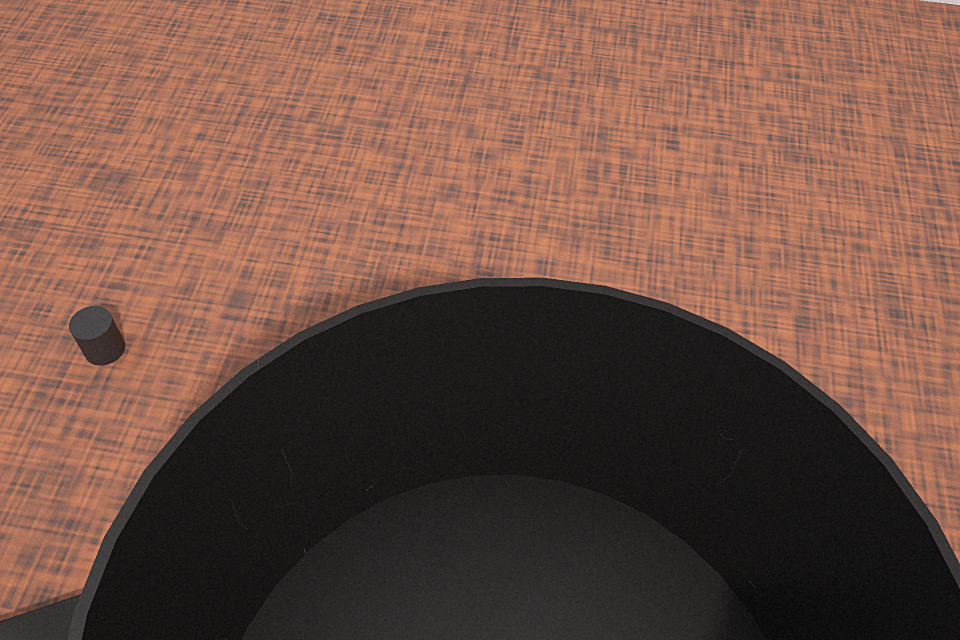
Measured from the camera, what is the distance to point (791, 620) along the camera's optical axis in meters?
0.290

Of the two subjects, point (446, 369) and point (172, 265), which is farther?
point (172, 265)

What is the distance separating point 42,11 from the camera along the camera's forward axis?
500mm

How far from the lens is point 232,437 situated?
0.243 m

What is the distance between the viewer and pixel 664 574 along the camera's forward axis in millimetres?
322

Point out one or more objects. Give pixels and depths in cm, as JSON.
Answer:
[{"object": "cap", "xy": [97, 335], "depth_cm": 35.6}]

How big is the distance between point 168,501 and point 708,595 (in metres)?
0.187

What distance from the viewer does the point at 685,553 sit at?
327 mm

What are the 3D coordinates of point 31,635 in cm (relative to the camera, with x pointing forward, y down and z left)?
(30.0, 10.3, 14.6)

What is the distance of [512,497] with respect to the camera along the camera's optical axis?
0.338 m

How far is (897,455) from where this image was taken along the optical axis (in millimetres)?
357

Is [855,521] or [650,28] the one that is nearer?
[855,521]

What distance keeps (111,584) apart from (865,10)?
0.494m

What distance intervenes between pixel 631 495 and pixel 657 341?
8.9 centimetres

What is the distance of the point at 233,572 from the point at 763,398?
16.5 centimetres

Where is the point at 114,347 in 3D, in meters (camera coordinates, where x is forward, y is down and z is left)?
(0.366, 0.011, 0.145)

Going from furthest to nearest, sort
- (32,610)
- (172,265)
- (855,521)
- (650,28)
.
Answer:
(650,28) > (172,265) > (32,610) > (855,521)

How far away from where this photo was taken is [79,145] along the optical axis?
442 millimetres
